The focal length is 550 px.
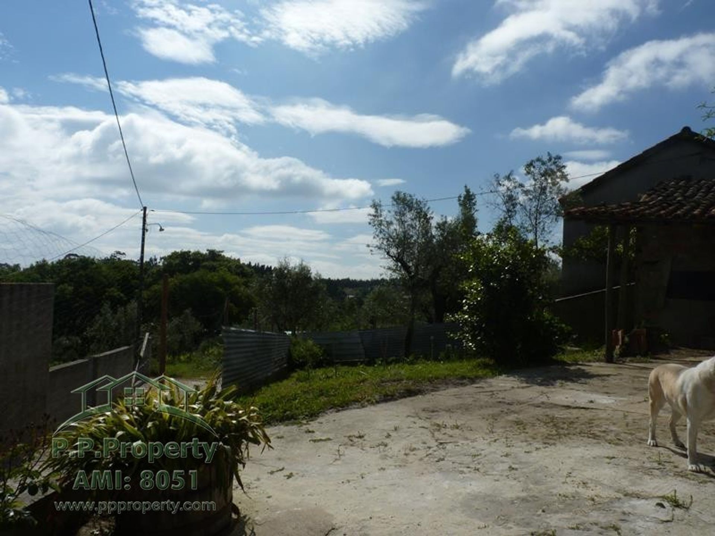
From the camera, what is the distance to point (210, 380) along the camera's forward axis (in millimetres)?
4348

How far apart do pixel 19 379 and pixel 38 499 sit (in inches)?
105

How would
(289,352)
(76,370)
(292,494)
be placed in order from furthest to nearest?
(289,352), (76,370), (292,494)

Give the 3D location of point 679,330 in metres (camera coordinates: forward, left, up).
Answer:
(13.22, -7.67, -1.49)

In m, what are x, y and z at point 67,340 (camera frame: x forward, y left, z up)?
(12.55, 6.56, -1.64)

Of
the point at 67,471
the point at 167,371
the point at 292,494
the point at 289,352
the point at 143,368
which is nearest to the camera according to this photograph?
the point at 67,471

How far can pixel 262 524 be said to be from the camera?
161 inches

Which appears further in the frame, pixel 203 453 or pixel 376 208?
pixel 376 208

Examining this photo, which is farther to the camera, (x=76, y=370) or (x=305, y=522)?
(x=76, y=370)

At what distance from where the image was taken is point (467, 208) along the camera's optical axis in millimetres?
23297

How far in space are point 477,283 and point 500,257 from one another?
2.75 feet

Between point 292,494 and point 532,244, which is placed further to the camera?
point 532,244

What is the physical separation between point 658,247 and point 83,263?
13.1 metres

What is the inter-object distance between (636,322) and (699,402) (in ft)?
29.8

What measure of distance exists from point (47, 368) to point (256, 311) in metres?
13.0

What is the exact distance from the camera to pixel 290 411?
8.08 metres

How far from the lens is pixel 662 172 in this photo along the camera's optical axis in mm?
19031

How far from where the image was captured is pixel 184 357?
96.3ft

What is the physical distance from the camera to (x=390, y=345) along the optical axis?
67.7 ft

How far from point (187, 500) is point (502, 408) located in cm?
533

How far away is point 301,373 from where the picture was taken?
52.9 ft

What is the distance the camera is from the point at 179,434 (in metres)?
3.60

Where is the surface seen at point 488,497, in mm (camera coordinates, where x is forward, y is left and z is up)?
(4426, -1045, -1835)
